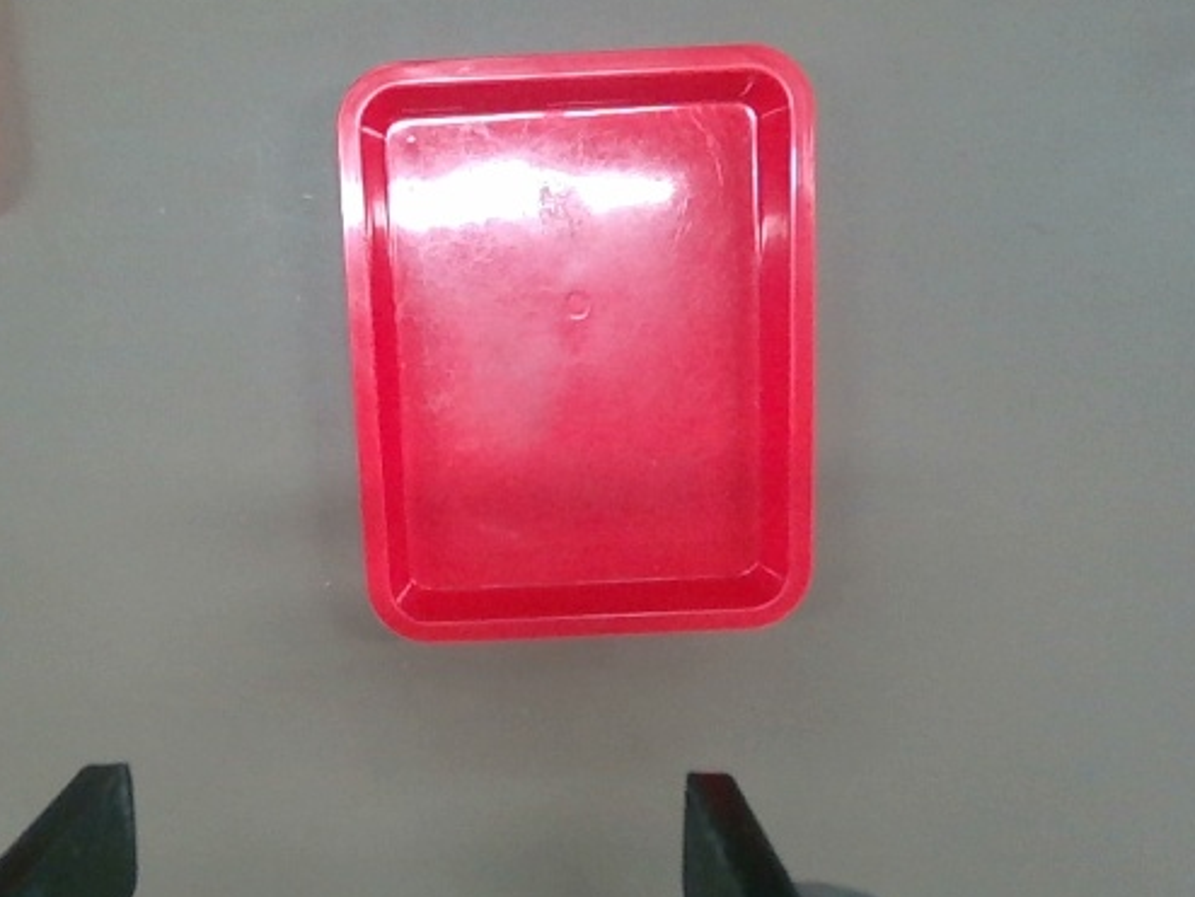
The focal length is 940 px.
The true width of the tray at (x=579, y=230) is 10.2 inches.
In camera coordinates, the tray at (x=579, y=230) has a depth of 21.6 inches.
